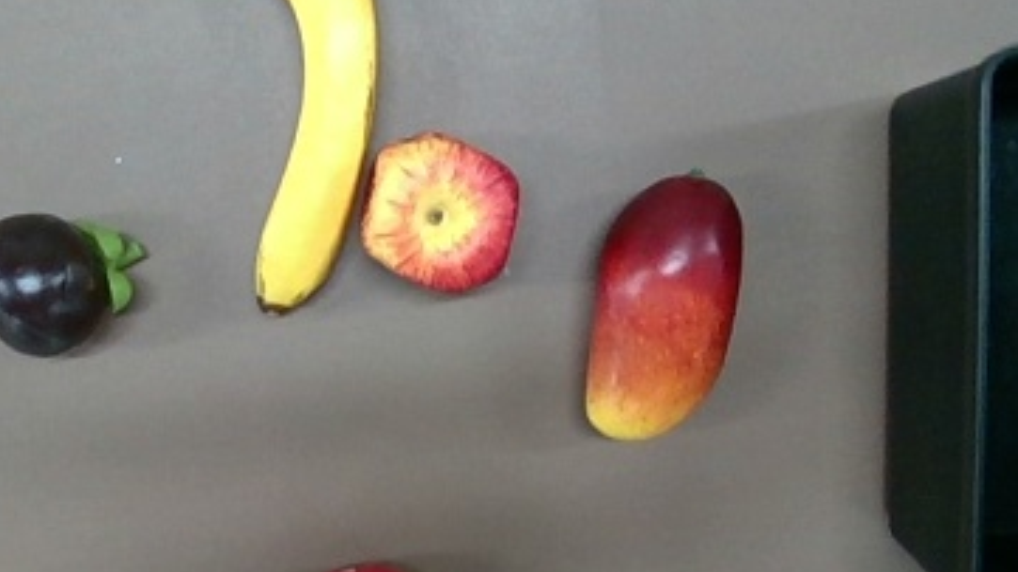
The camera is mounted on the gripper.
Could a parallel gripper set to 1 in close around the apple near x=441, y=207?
nope
